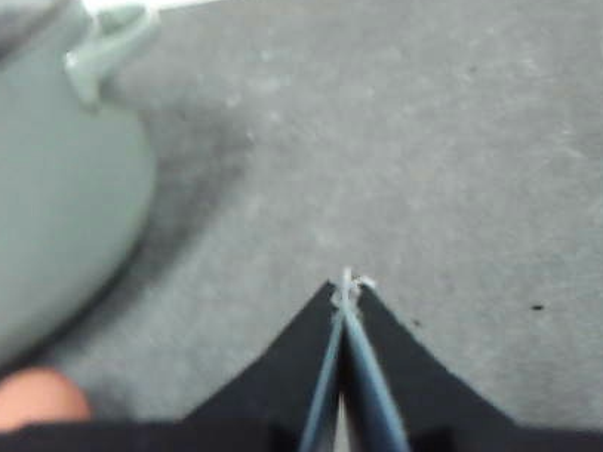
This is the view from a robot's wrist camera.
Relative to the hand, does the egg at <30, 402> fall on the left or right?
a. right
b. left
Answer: b
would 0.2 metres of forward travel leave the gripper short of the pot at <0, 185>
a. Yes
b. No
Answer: b
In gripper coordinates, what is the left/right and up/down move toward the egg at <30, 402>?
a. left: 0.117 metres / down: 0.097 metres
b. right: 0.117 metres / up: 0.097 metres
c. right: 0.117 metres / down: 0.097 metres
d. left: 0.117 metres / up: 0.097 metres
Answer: a
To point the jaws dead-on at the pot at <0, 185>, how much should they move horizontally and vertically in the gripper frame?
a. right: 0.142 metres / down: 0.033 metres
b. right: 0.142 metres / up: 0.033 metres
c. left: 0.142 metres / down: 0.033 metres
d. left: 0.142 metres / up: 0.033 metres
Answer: c
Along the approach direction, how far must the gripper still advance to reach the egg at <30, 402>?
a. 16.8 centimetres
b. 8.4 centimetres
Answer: b
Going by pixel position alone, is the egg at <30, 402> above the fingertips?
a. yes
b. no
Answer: b
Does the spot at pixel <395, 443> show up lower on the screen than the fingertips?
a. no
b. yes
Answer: b
